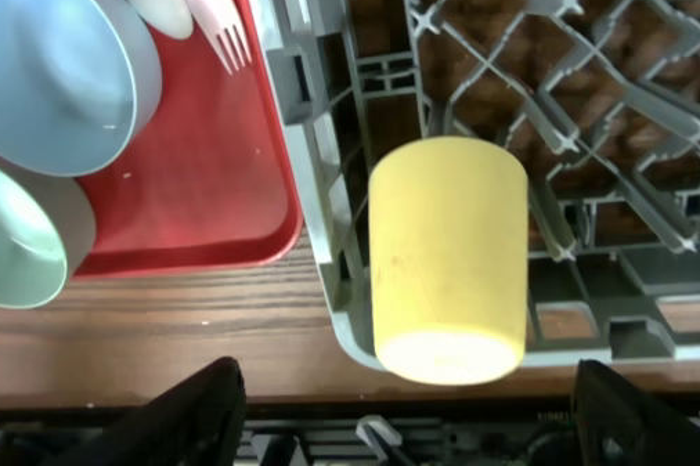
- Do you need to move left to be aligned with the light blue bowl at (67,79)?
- yes
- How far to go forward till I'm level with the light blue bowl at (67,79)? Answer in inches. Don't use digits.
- nine inches
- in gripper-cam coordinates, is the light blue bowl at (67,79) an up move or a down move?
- up
